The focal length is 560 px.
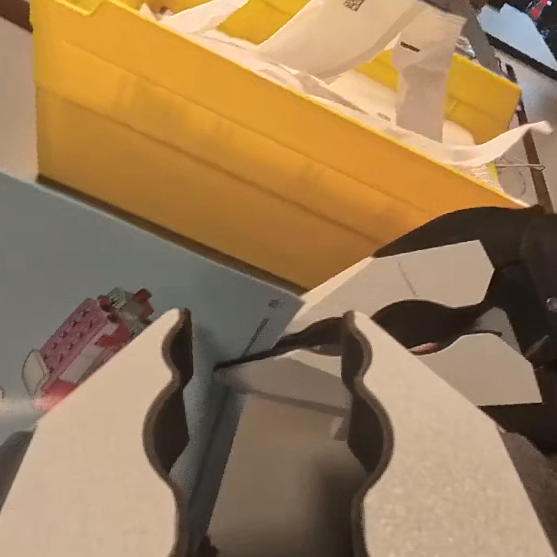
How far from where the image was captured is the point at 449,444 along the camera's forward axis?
88 mm

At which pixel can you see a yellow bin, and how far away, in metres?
[221,154], 0.288 metres

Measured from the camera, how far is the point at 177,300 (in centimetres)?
15.4

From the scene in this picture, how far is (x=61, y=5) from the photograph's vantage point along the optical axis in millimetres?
258

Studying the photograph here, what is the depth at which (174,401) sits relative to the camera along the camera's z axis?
99mm

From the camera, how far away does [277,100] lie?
0.871 feet

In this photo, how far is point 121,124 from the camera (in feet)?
0.947

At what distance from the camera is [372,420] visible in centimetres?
9.8

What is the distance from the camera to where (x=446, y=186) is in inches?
10.87
